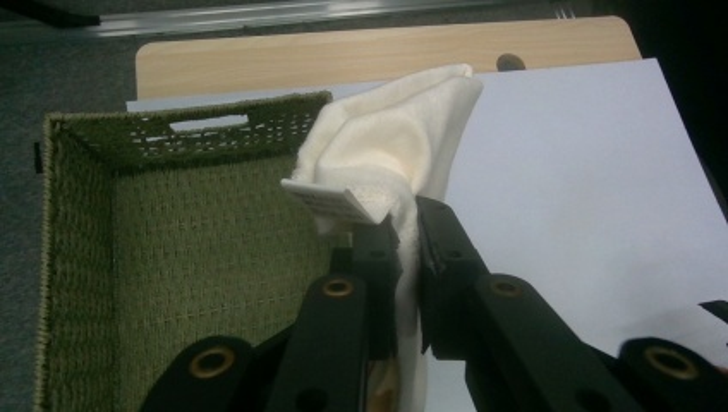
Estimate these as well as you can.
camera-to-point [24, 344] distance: 100 cm
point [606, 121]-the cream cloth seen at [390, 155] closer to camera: The cream cloth seen at [390, 155]
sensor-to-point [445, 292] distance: 8 cm
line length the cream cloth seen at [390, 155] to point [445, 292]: 6 cm
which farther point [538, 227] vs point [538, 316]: Point [538, 227]
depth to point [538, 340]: 6 cm
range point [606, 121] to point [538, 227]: 21 cm
